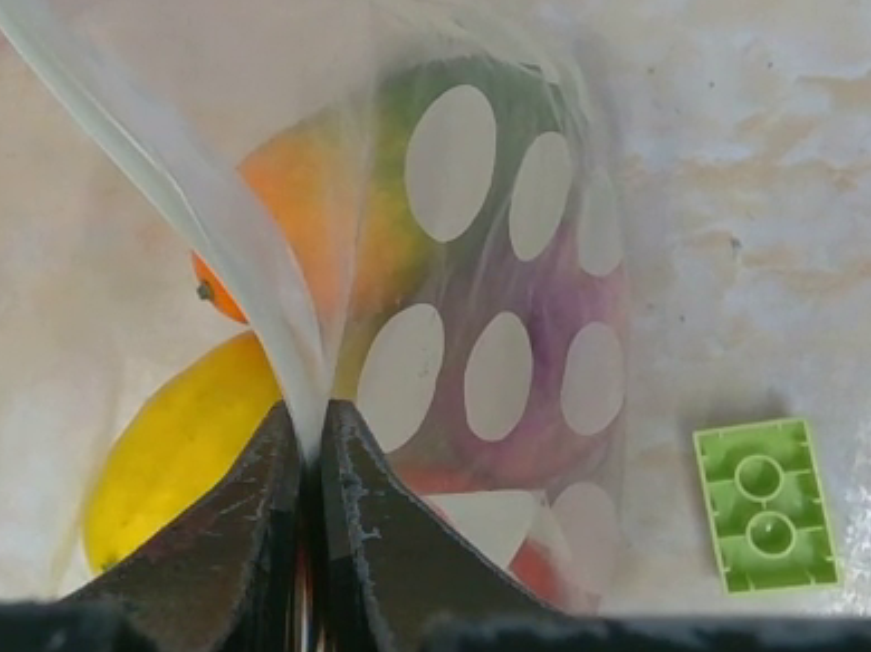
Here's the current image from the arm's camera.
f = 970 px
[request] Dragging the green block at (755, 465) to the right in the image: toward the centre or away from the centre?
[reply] away from the centre
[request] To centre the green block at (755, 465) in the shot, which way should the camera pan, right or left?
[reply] right
